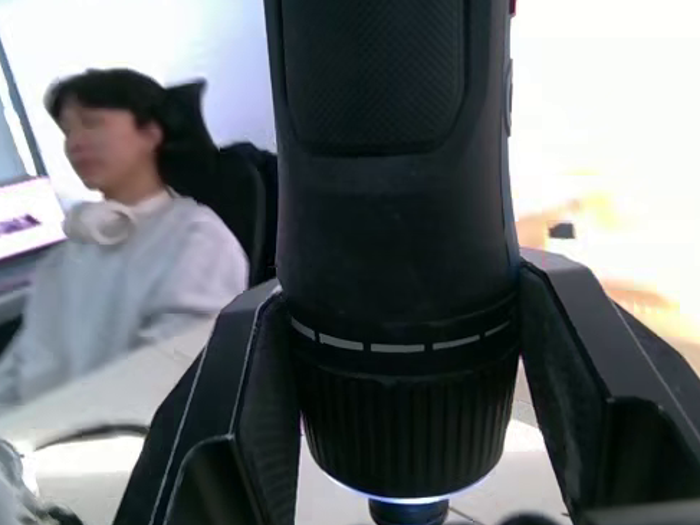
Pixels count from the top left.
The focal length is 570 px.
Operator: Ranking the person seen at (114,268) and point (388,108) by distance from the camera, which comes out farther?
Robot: The person seen at (114,268).
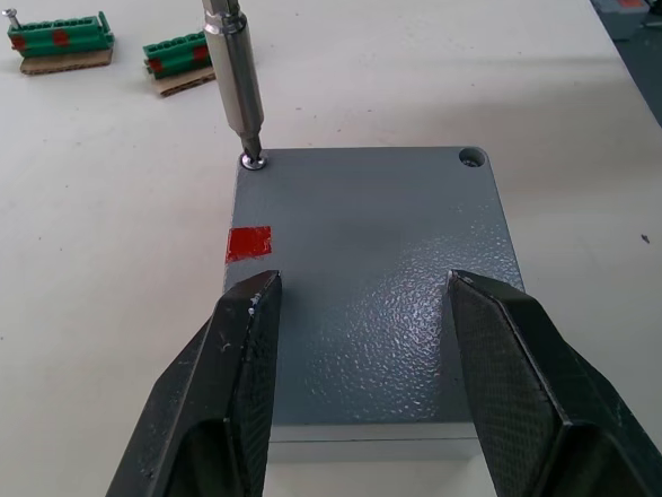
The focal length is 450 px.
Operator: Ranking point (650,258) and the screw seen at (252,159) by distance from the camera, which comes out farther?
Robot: Point (650,258).
